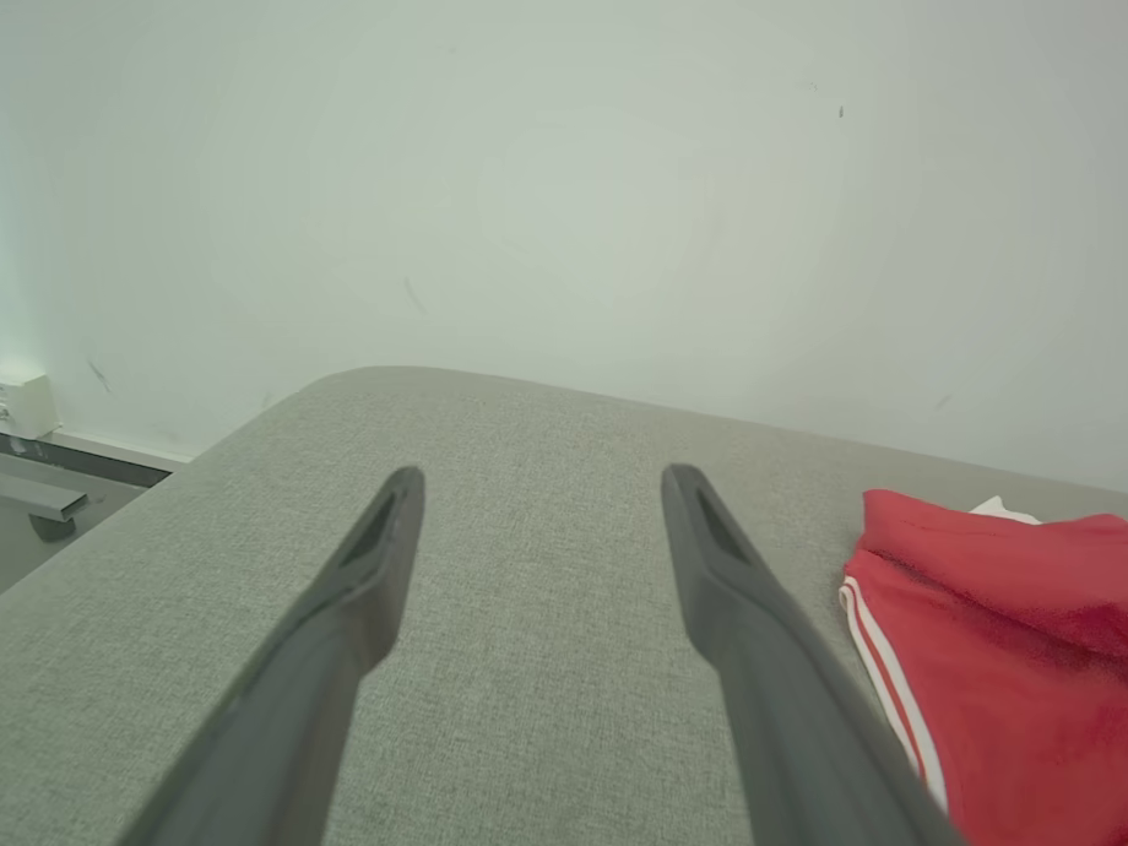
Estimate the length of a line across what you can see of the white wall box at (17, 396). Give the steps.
Physical span ~ 11.6 cm
Edges: (5, 362), (33, 439)
Span in the image = sqrt((33 - 5)**2 + (439 - 362)**2) = 82 px
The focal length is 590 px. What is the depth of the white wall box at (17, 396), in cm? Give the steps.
Depth = focal length * physical span / span in the image = 590 * 11.6 / 82 = 83.5 cm
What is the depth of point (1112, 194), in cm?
50.2
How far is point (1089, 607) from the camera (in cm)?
25.3
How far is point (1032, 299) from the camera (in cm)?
55.2
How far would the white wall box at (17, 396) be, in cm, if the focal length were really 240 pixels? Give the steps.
Depth = focal length * physical span / span in the image = 240 * 11.6 / 82 = 34.0 cm
